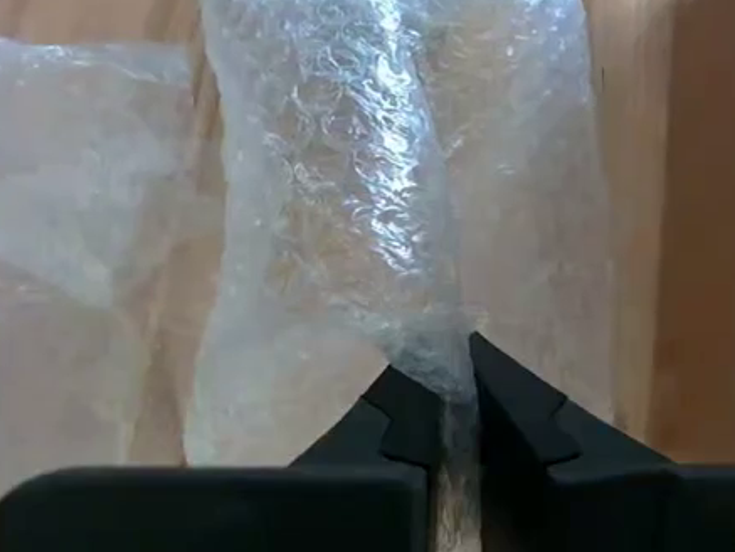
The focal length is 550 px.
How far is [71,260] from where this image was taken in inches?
10.53

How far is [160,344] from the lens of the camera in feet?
0.847

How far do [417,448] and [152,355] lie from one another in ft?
0.729

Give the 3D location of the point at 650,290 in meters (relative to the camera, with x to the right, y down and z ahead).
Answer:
(0.126, 0.006, 0.233)

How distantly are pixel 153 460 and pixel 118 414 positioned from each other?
27 mm

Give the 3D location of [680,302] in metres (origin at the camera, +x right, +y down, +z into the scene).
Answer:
(0.129, 0.011, 0.215)

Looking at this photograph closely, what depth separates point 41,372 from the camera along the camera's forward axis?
26.2 centimetres

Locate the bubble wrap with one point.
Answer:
(441,364)

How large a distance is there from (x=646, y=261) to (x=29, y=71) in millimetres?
314

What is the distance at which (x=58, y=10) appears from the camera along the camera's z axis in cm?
29.0

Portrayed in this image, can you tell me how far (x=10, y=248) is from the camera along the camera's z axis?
0.269 metres

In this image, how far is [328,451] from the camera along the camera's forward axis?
6.2 centimetres

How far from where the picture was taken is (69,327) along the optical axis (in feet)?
0.863

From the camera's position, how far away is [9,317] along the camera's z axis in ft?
0.870

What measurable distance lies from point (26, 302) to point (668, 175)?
11.90 inches
